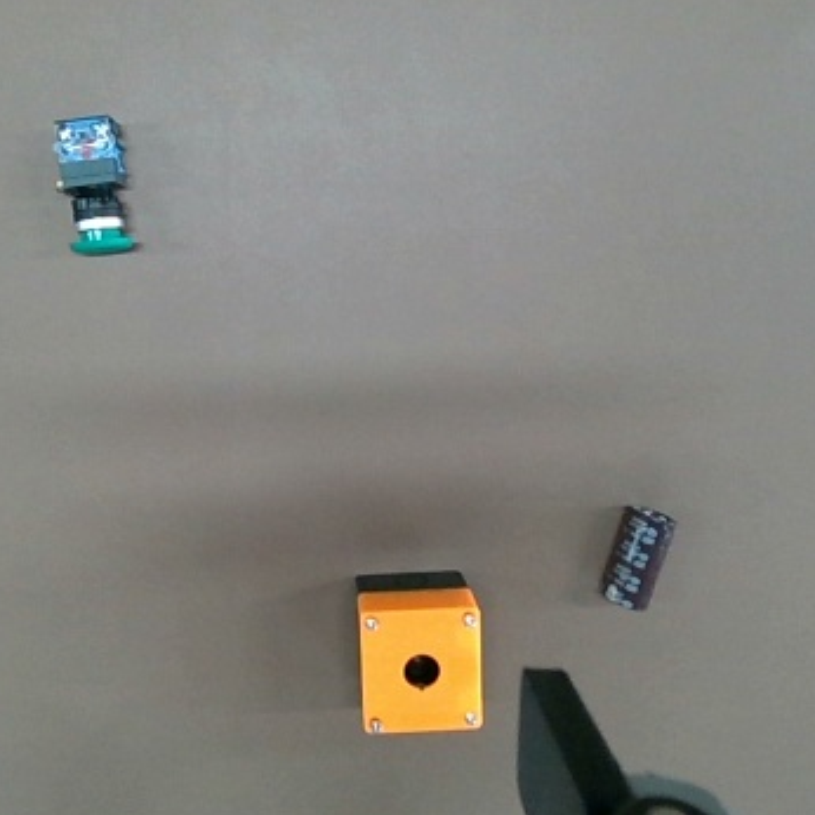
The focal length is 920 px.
Prompt: What is the Euclidean distance from the gripper fingertips to the square orange box seen at (420, 658)? Use a full sentence.
Response: The distance separating the square orange box seen at (420, 658) from the fingertips is 0.425 m.

